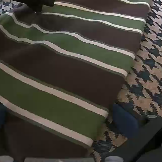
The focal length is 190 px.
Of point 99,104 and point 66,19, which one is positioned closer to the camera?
point 99,104

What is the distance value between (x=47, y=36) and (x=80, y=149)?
133 millimetres

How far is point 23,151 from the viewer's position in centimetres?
13.1

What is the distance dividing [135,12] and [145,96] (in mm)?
140

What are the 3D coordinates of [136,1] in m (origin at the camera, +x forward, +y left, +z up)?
(0.271, -0.093, 0.124)

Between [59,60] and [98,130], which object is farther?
[59,60]

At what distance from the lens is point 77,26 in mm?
229

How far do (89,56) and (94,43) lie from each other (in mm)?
23

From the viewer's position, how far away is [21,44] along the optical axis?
203 mm

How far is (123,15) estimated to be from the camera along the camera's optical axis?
0.248m

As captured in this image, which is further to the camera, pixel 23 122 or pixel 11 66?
pixel 11 66

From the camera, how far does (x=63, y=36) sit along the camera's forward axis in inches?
8.16

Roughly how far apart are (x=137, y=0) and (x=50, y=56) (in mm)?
184

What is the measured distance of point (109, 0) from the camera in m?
0.268

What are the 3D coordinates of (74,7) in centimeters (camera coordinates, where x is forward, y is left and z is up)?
(26.1, 0.9, 10.8)

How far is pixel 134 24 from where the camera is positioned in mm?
233

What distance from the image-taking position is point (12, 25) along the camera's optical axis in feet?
0.745
